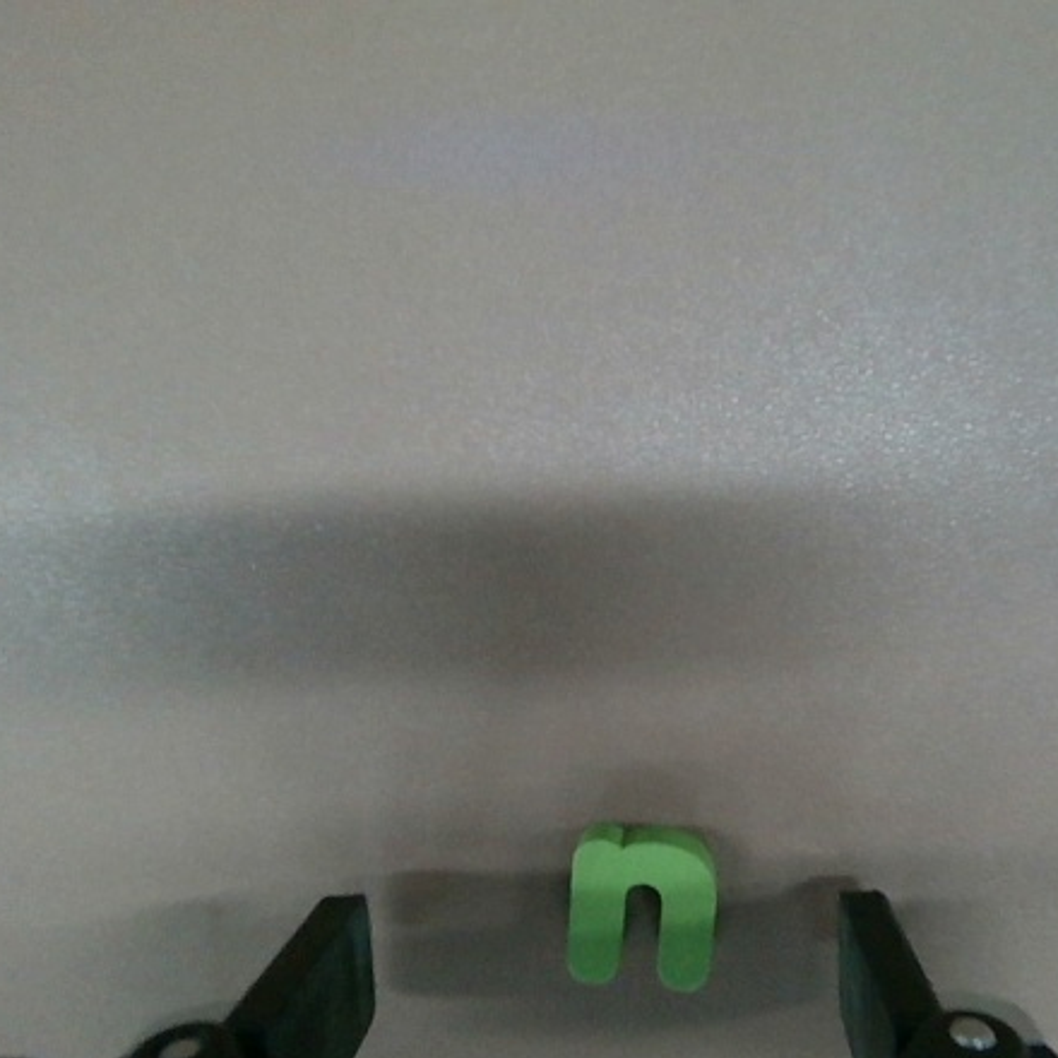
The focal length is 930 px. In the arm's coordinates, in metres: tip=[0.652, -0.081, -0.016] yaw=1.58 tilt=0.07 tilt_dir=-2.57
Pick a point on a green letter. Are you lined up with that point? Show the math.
Green letter: at (616, 859)
Where the gripper would land: (605, 919)
Error right in the image ~ 0.004 m
Error up in the image ~ 0.017 m
Image right, in the arm's axes = (cos(yaw), sin(yaw)) = (cos(1.58), sin(1.58)) = (-0.009, 1.000)
Image up, in the arm's axes = (-sin(yaw), cos(yaw)) = (-1.000, -0.009)
Move = error right * image right + error up * image up = 0.004 * (-0.009, 1.000) + 0.017 * (-1.000, -0.009) = (-0.017, 0.004) m
Target = tip + move = (0.652, -0.081) + (-0.017, 0.004) = (0.635, -0.077) m
Distance to move = sqrt((-0.017)**2 + 0.004**2) = 0.017 m
Lined up (within 0.02 m)? 0.017 < 0.02, so yes
